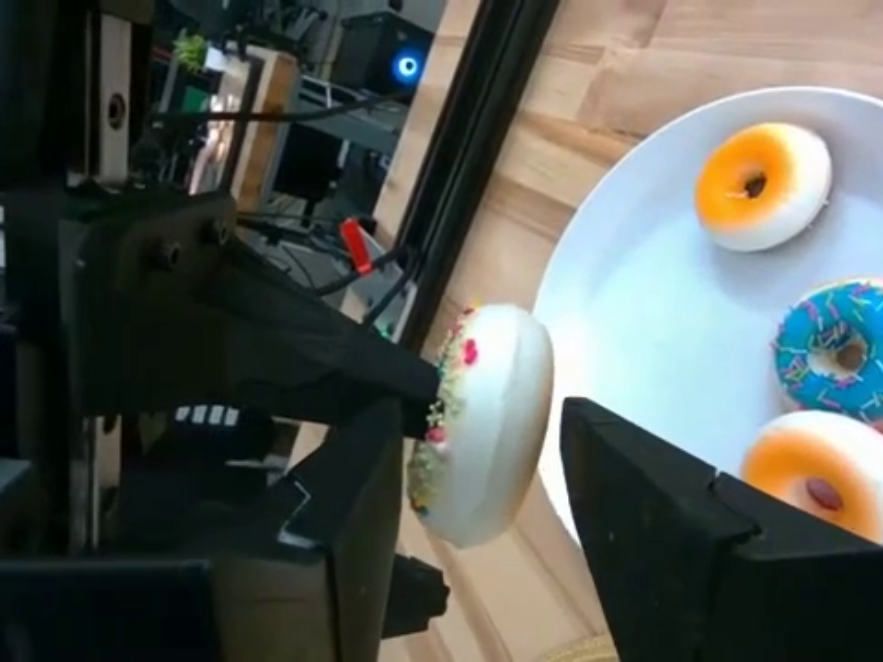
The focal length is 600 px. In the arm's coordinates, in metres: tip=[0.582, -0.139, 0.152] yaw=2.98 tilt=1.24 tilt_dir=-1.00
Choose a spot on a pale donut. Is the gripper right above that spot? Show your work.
Pale donut: pixel (473, 460)
Where the gripper would land: (872, 480)
Error right in the image ≈ 0.003 m
Error up in the image ≈ -0.007 m (measured parallel to the ground, though from here the point appears above the landing spot)
Image right, in the arm's axes = (cos(yaw), sin(yaw)) = (cos(2.98), sin(2.98)) = (-0.987, 0.161)
Image up, in the arm's axes = (-sin(yaw), cos(yaw)) = (-0.161, -0.987)
Move = error right · image right + error up · image up = 0.003 · (-0.987, 0.161) + (-0.007) · (-0.161, -0.987) = (-0.002, 0.007) m
New position = tip + move = (0.582, -0.139) + (-0.002, 0.007) = (0.580, -0.132) m
Distance to move = √((-0.002)² + 0.007²) = 0.007 m
Lined up (within 0.02 m)? 0.007 < 0.02, so yes
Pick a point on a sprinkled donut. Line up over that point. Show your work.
Sprinkled donut: pixel (863, 341)
Where the gripper would land: (872, 480)
Error right in the image ≈ 0.002 m
Error up in the image ≈ 0.043 m
Image right, in the arm's axes = (cos(yaw), sin(yaw)) = (cos(2.98), sin(2.98)) = (-0.987, 0.161)
Image up, in the arm's axes = (-sin(yaw), cos(yaw)) = (-0.161, -0.987)
Move = error right · image right + error up · image up = 0.002 · (-0.987, 0.161) + 0.043 · (-0.161, -0.987) = (-0.009, -0.042) m
New position = tip + move = (0.582, -0.139) + (-0.009, -0.042) = (0.573, -0.181) m
Distance to move = √((-0.009)² + (-0.042)²) = 0.043 m
Lined up to begin with (within 0.02 m)? 0.043 ≥ 0.02, so no
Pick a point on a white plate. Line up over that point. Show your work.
White plate: pixel (663, 306)
Where the gripper would land: (872, 480)
Error right in the image ≈ -0.075 m
Error up in the image ≈ 0.090 m
Image right, in the arm's axes = (cos(yaw), sin(yaw)) = (cos(2.98), sin(2.98)) = (-0.987, 0.161)
Image up, in the arm's axes = (-sin(yaw), cos(yaw)) = (-0.161, -0.987)
Move = error right · image right + error up · image up = -0.075 · (-0.987, 0.161) + 0.090 · (-0.161, -0.987) = (0.060, -0.101) m
New position = tip + move = (0.582, -0.139) + (0.060, -0.101) = (0.642, -0.240) m
Distance to move = √(0.060² + (-0.101)²) = 0.117 m
Lined up to begin with (within 0.02 m)? 0.117 ≥ 0.02, so no
